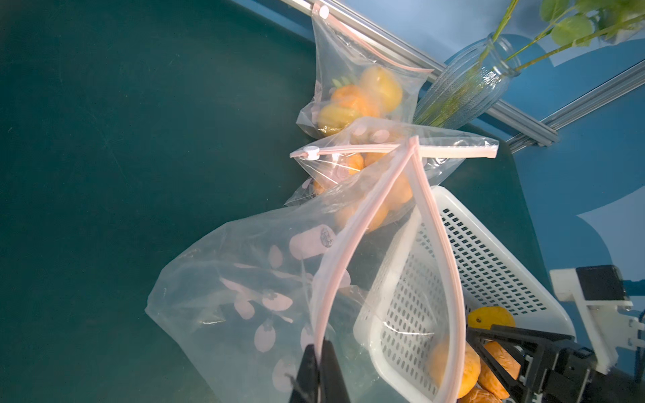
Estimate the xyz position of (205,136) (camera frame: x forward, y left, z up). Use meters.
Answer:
(0.307, 0.156, 0.098)

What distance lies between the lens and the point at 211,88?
1.086 feet

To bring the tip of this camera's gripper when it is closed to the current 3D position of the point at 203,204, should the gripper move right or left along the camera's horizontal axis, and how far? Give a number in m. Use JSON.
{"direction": "left", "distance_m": 0.145}

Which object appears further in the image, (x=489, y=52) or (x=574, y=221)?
(x=574, y=221)

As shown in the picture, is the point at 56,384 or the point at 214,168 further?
the point at 214,168

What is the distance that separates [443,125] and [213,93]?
0.399 meters

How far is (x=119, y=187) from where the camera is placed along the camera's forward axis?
0.252 meters

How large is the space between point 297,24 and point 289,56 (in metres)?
0.073

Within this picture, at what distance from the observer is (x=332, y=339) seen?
0.286 m

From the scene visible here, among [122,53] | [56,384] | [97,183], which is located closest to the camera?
[56,384]

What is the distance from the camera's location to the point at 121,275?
23.2cm

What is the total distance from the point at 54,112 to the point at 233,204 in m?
0.208

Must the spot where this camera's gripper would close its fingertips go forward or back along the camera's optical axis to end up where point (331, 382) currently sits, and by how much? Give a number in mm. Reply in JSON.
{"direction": "back", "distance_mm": 26}

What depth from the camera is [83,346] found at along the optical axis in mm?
207

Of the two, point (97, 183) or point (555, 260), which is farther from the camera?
point (555, 260)

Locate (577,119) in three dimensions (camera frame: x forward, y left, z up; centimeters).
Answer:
(57.0, -65.5, 22.6)

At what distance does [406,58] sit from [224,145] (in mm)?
397

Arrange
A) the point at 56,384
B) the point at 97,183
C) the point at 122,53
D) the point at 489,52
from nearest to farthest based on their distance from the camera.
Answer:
the point at 56,384 → the point at 97,183 → the point at 122,53 → the point at 489,52

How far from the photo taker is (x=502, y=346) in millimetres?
291

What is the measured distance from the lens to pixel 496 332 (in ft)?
1.004

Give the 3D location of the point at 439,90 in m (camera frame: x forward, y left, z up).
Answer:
(0.395, -0.212, 0.203)

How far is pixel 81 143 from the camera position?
0.819 feet

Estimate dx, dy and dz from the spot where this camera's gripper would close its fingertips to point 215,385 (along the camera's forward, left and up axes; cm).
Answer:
(14.9, 11.2, -12.4)

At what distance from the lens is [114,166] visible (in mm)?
256

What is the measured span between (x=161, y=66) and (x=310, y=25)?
0.279 m

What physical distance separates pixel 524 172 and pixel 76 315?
0.944 metres

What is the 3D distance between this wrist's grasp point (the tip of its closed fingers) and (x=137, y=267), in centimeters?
24.1
